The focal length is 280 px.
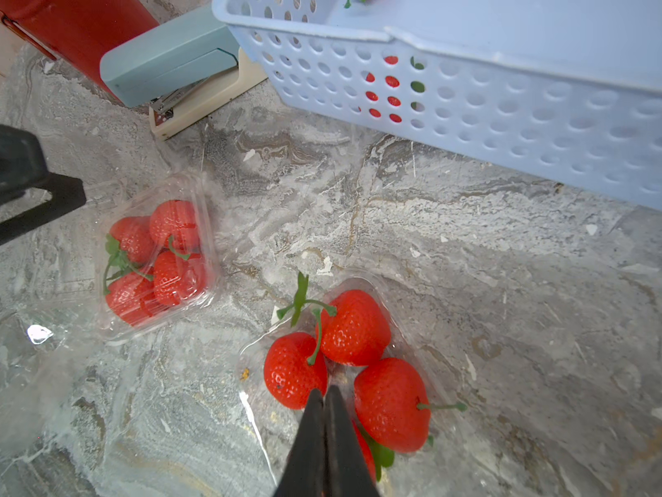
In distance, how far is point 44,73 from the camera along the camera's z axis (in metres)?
0.384

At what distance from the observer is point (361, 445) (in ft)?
0.231

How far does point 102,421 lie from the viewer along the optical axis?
0.730 feet

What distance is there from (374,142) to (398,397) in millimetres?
162

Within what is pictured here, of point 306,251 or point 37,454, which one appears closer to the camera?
point 306,251

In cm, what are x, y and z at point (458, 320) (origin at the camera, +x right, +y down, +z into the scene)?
(7.6, 4.0, 16.9)

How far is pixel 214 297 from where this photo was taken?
0.220 metres

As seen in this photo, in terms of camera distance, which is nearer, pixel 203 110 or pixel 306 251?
pixel 306 251

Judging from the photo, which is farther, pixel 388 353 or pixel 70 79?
pixel 70 79

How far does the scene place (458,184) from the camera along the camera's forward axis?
0.187 metres

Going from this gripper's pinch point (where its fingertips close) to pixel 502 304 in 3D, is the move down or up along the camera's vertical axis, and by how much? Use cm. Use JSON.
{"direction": "up", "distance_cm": 1.9}

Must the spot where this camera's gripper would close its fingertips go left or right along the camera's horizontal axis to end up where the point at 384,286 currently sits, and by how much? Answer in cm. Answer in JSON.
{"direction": "right", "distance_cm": 3.6}

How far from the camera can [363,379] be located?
0.151m

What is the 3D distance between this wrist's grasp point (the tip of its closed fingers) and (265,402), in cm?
11.4

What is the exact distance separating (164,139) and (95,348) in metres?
0.192

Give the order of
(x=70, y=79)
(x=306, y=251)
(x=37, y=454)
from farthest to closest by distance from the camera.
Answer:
(x=70, y=79), (x=37, y=454), (x=306, y=251)

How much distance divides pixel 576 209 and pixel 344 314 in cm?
14.8

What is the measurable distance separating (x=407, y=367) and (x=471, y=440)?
0.052 meters

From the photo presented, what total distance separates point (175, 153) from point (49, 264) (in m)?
0.174

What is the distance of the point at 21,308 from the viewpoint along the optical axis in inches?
11.08

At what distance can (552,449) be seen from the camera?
144 millimetres

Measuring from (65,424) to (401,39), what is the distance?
0.358m

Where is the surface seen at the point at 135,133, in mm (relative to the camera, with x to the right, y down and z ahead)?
(-212, -115, 296)

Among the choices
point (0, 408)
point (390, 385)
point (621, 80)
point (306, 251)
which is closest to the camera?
point (621, 80)

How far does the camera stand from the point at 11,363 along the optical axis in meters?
0.267

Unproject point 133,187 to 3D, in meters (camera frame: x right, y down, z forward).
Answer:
(-0.199, -0.057, 0.276)

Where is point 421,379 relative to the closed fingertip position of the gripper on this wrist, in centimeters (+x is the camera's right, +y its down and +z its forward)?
(5.0, 1.7, 5.7)
